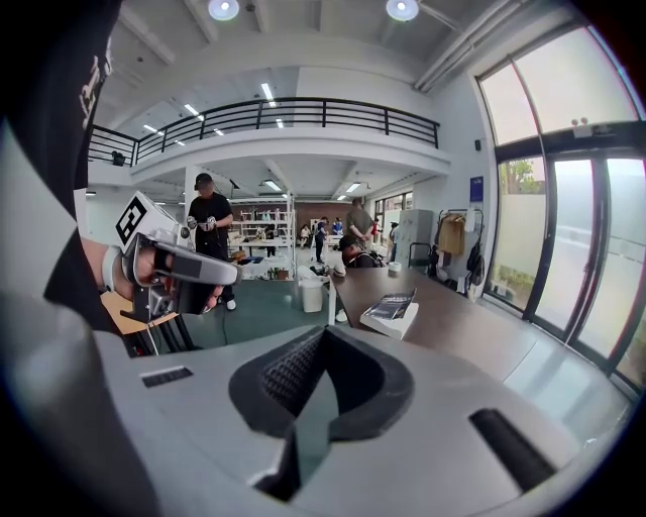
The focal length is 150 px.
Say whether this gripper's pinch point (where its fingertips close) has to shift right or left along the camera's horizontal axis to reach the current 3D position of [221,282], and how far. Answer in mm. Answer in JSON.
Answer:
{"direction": "left", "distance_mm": 114}

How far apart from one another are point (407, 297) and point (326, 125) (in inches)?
130.84

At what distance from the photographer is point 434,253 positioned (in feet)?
9.441

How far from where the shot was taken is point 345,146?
8.020 ft

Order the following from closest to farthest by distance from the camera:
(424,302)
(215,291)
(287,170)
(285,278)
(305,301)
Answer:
(215,291)
(424,302)
(305,301)
(285,278)
(287,170)

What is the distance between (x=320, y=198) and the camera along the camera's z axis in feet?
18.637

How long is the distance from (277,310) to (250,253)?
13.477ft

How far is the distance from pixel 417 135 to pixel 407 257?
117.57 inches

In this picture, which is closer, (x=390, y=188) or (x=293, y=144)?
(x=293, y=144)

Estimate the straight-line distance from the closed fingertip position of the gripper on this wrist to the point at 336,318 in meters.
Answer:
1.854

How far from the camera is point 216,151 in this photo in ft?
7.529

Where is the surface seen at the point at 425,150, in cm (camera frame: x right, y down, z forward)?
(203.2, -207.2, 241.2)

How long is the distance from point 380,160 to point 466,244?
2.341 metres

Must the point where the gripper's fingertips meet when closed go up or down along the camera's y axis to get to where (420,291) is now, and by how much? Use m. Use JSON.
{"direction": "down", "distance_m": 0.192}

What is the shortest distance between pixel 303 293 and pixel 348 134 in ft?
9.028

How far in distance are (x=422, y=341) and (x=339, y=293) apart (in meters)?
0.506

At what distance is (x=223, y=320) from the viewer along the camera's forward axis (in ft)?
5.403

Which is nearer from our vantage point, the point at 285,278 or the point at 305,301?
the point at 305,301

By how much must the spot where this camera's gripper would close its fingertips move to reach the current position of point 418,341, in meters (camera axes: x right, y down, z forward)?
(0.356, 0.277, 0.366)

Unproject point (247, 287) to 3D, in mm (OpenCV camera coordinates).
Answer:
(-1461, 642, 2686)

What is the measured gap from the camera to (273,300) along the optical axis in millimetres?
2278

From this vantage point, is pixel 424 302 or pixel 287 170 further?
pixel 287 170

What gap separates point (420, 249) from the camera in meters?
3.456

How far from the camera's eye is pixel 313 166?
12.492 ft

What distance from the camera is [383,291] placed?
35.41 inches

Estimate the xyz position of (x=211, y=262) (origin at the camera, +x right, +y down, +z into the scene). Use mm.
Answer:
(-128, 10, 149)

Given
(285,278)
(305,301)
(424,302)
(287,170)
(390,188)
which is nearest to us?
(424,302)
